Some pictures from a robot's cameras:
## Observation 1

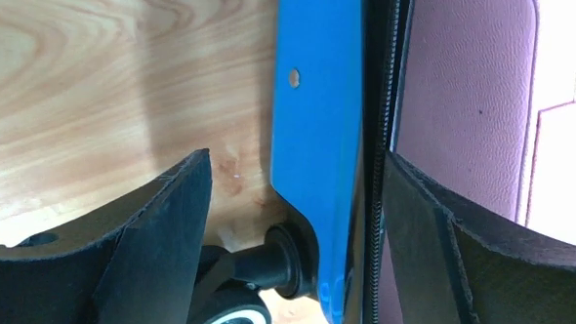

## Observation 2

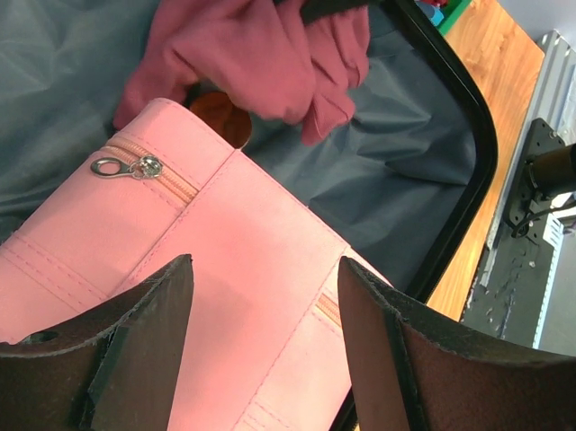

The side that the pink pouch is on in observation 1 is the right.
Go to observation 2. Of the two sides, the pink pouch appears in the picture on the left.
